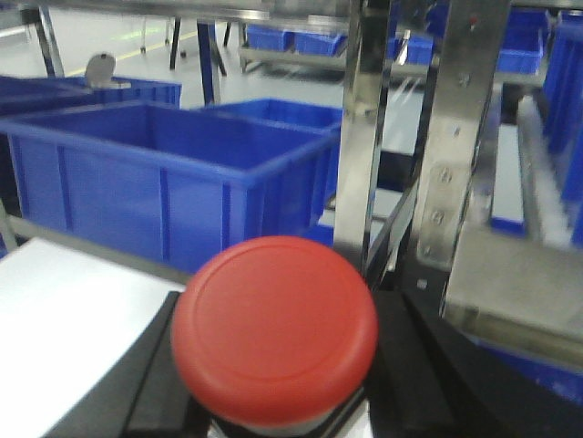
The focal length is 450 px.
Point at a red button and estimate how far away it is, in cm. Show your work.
Pixel: (276, 328)
Endpoints: (174, 353), (374, 310)
Span in the image = √((374 − 174)² + (353 − 310)²) = 205 px
True span ≈ 3.8 cm
Distance from the camera = focal length × true span / span in the image = 450 × 3.8 / 205 = 8.3 cm
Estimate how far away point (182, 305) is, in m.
0.089
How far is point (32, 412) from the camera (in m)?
0.416
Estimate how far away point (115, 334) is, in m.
0.502
